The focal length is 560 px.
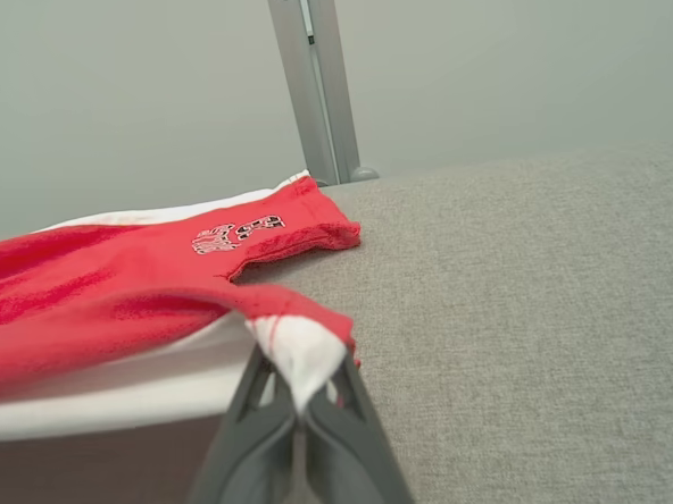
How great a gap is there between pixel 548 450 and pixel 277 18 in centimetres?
61.5

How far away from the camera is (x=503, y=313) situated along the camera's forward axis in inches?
10.45

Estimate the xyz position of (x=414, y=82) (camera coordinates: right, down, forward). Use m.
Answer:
(0.095, -0.208, 0.720)

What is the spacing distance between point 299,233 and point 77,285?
13.7 centimetres

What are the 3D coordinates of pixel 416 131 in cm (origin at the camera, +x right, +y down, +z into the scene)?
(10.3, -15.5, 75.2)

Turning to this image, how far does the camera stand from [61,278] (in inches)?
13.23

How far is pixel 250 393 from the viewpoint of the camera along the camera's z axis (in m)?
0.088

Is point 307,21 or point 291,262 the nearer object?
point 291,262

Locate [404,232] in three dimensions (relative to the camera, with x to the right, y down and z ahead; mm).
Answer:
(41, -11, 348)

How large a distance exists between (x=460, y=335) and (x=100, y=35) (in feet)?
2.127

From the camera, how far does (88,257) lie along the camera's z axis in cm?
35.4

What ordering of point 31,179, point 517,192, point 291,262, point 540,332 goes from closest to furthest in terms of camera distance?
1. point 540,332
2. point 291,262
3. point 517,192
4. point 31,179

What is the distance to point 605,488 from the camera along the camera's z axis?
7.32 inches

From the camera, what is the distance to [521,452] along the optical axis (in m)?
0.201

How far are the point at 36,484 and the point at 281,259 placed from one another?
0.178 m

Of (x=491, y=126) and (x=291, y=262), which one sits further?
(x=491, y=126)

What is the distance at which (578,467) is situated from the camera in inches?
7.62

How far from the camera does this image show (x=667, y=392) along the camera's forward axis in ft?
0.702

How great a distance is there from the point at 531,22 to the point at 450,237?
1.494 feet

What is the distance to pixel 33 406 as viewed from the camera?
14.4 cm

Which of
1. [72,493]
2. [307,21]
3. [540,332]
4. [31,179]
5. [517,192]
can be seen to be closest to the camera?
[72,493]

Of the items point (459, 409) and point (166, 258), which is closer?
point (459, 409)

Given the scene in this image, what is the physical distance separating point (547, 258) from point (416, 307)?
0.075m
